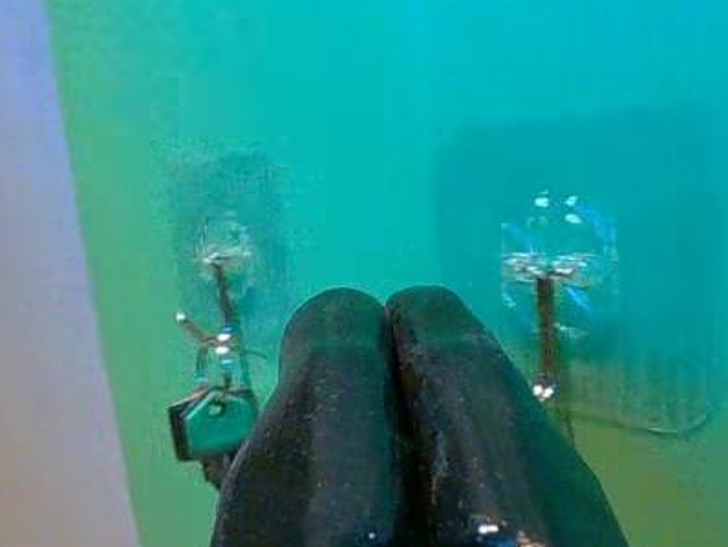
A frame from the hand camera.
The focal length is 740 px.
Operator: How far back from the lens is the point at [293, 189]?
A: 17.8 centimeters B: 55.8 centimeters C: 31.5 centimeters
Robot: A
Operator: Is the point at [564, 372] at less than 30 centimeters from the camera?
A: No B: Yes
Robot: B
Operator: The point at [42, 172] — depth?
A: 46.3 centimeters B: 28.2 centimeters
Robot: B
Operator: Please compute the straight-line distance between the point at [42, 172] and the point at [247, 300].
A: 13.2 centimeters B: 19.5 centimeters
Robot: A
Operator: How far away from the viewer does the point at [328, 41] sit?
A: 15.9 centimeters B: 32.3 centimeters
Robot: A
